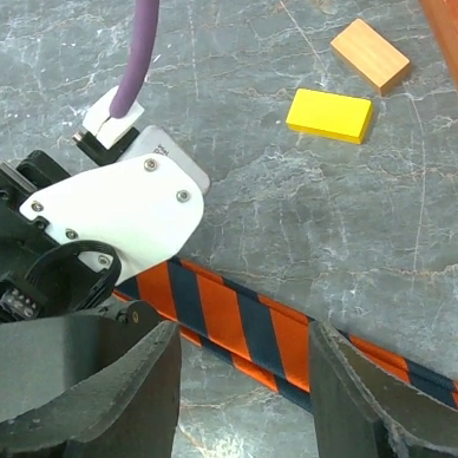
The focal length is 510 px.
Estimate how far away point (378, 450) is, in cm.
6.6
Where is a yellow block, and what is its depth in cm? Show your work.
Position in the image: (326, 115)
Endpoints: (290, 106), (369, 123)
Size in pixels = sqrt((369 - 290)**2 + (123 - 106)**2) = 81 px
Physical size ~ 5.3 cm
Depth = focal length * physical size / size in pixels = 510 * 5.3 / 81 = 33.4 cm
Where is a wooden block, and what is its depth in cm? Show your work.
Position in the image: (364, 50)
Endpoints: (357, 72), (386, 40)
Size in pixels = sqrt((386 - 357)**2 + (72 - 40)**2) = 43 px
Physical size ~ 2.6 cm
Depth = focal length * physical size / size in pixels = 510 * 2.6 / 43 = 30.8 cm
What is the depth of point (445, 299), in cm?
28.7
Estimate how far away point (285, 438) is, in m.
0.300
